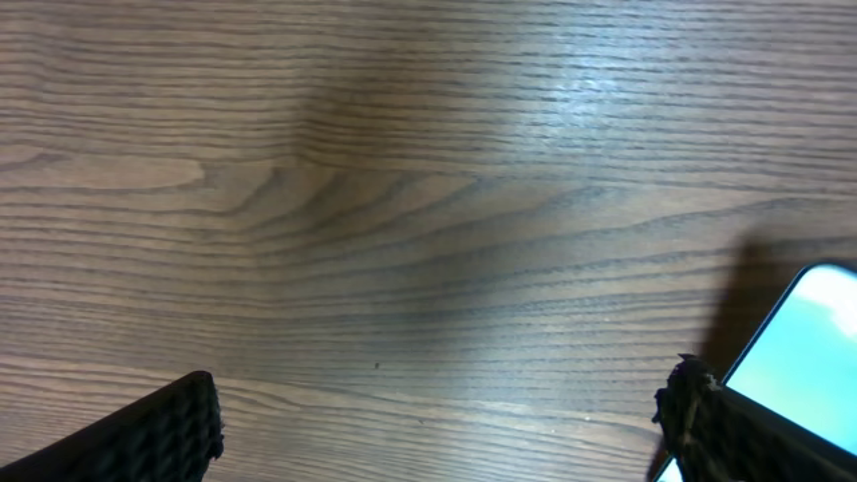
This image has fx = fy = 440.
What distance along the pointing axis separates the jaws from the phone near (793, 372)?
8.8 cm
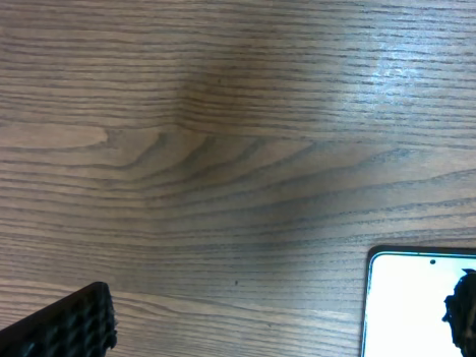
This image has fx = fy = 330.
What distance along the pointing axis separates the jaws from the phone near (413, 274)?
9.4 cm
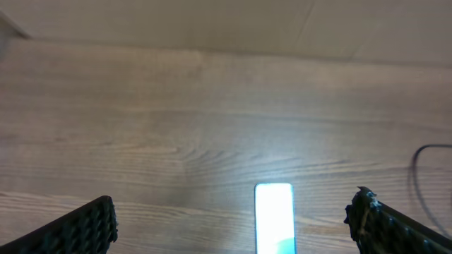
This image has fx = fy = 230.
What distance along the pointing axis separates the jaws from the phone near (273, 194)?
29.4 cm
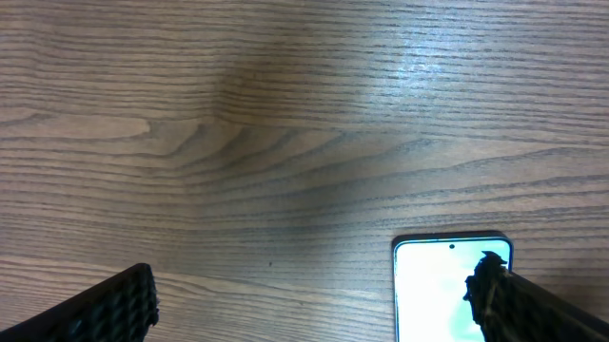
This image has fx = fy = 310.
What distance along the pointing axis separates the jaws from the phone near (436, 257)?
9.4 cm
